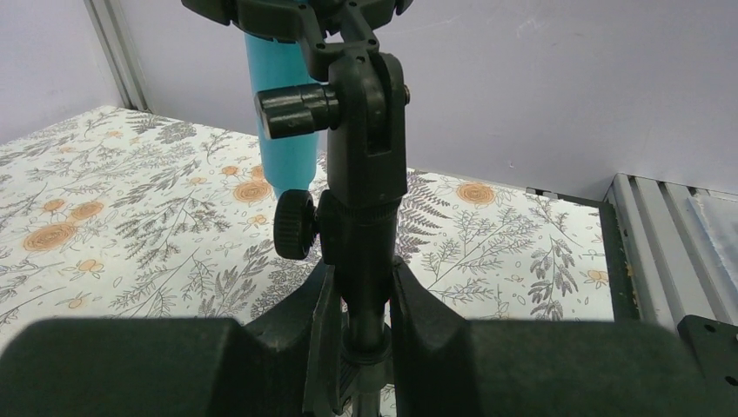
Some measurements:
### How do the small black tripod at (x=365, y=174) and the surface at (x=597, y=116) compare, which is closer to the camera?
the small black tripod at (x=365, y=174)

### camera to the surface at (x=137, y=102) distance pls
Round it.
62 centimetres

### Please identify which of the surface at (x=223, y=360) and the surface at (x=302, y=336) is nearest the camera.
the surface at (x=223, y=360)

### Measure the straight-line distance from the surface at (x=455, y=377) to the small black tripod at (x=365, y=174). Round it.
6 centimetres

### Report the point-to-point distance between the surface at (x=520, y=107) and the surface at (x=137, y=102). Round it.
60 centimetres

### How much is the distance from the surface at (x=302, y=336) to the surface at (x=223, y=360)? Round it.
3 centimetres

